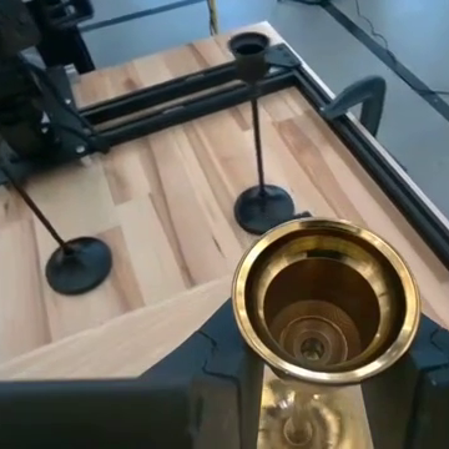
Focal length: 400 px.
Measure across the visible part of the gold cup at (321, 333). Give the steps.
Real size ≈ 3.0 cm
Edge pixels: (242, 335), (415, 331)
Apparent size = sqrt((415 - 242)^2 + (335 - 331)^2) = 173 px
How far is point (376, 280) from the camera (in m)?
0.085
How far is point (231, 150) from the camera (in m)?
0.528
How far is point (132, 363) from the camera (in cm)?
23.0
